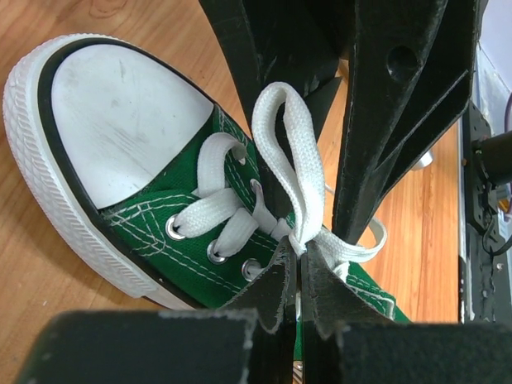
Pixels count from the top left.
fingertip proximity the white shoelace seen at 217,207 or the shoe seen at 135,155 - The white shoelace
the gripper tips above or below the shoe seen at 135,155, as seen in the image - Below
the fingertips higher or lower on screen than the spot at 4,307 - Higher
